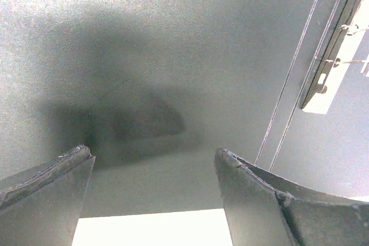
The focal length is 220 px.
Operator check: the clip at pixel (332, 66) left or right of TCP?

right

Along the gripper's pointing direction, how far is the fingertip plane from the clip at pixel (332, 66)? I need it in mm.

72

